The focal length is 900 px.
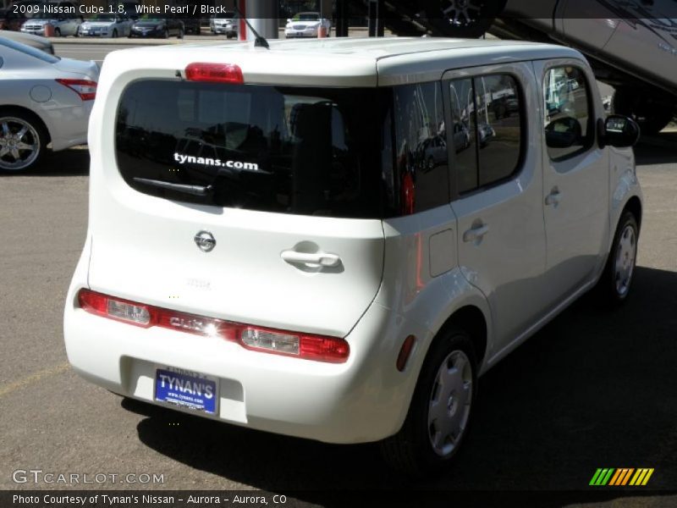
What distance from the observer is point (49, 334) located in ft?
17.6

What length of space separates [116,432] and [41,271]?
109 inches

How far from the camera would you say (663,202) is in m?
9.47

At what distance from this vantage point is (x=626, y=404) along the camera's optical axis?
179 inches

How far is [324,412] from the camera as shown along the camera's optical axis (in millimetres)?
3256

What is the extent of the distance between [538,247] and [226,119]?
1783mm

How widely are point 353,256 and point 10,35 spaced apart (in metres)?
9.78

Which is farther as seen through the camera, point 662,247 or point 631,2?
point 631,2

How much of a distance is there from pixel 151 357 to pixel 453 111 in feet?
5.17

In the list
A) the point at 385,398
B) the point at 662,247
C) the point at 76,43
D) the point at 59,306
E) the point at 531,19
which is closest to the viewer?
the point at 385,398

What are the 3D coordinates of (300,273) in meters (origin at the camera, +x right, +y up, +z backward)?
(-0.14, -0.07, -3.33)

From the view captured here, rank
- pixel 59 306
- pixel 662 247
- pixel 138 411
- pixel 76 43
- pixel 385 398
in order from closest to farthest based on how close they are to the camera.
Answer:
pixel 385 398
pixel 138 411
pixel 59 306
pixel 662 247
pixel 76 43

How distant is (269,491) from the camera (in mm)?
3664

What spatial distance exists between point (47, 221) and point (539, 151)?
5096 mm

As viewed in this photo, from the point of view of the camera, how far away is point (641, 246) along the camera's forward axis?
24.9 feet

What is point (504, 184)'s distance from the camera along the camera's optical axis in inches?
163

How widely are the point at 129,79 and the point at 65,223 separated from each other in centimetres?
464

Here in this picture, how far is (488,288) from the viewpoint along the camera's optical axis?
3.92 metres

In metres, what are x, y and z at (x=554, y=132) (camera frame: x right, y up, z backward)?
(1.13, 0.64, -4.71)

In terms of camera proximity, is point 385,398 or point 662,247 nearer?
point 385,398

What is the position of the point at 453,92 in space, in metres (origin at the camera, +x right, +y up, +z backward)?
(0.47, 0.67, -3.71)

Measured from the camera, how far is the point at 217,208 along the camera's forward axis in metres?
3.48
